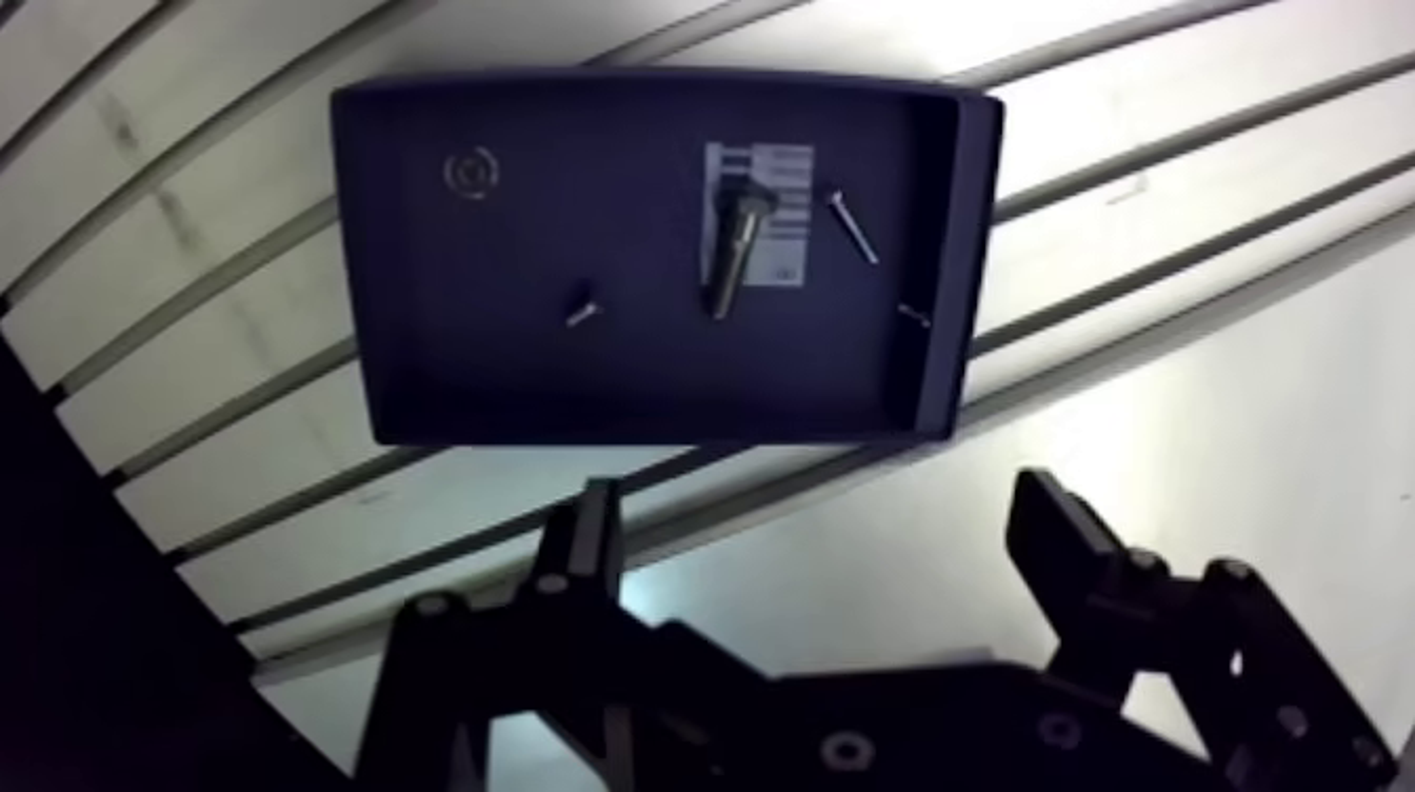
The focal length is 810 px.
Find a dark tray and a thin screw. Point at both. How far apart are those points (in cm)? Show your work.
Dark tray: pixel (523, 173), depth ≈ 25.8 cm
Thin screw: pixel (836, 194), depth ≈ 26.1 cm
Difference across the image ≈ 10.5 cm
Depth difference = 26.1 − 25.8 = 0.3 cm
Straight-line distance = √(difference across the image² + depth difference²) = √(10.5² + 0.3²) = 10.5 cm
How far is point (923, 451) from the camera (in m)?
0.313
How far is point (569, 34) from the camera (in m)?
0.241
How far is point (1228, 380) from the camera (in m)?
0.301
